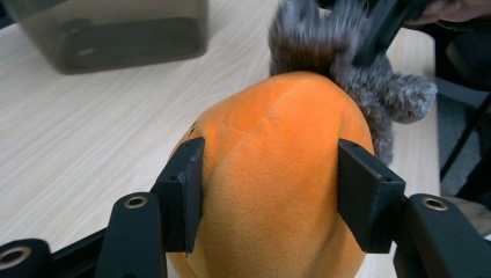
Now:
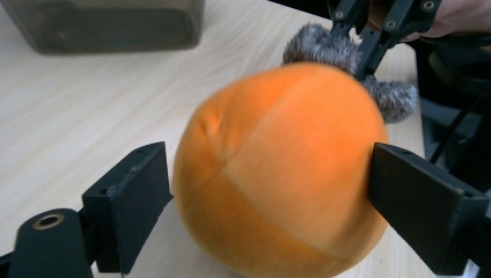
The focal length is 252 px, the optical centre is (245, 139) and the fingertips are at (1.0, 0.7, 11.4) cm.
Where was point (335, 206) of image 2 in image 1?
[302, 232]
